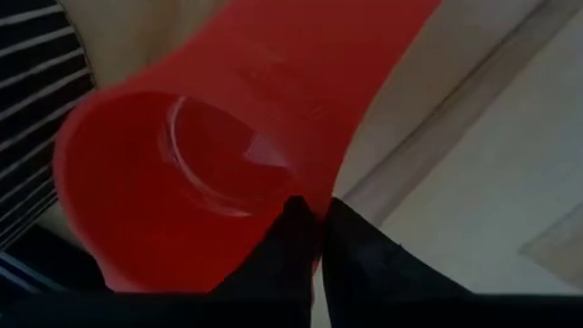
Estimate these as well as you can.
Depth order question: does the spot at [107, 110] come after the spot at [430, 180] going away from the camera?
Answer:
No
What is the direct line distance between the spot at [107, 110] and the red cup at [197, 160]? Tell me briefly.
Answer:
Approximately 1.5 inches.
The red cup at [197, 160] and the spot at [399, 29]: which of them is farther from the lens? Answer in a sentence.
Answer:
The red cup at [197, 160] is deeper.
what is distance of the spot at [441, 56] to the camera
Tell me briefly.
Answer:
Approximately 4.5 inches.
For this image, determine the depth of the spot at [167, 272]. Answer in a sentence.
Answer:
It's about 4.8 inches away.
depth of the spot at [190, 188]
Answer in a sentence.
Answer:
I'd say 5.5 inches.
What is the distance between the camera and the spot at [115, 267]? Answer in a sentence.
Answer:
The depth is 4.6 inches.
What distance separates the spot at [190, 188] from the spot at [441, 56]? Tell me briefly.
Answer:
About 3.6 inches.
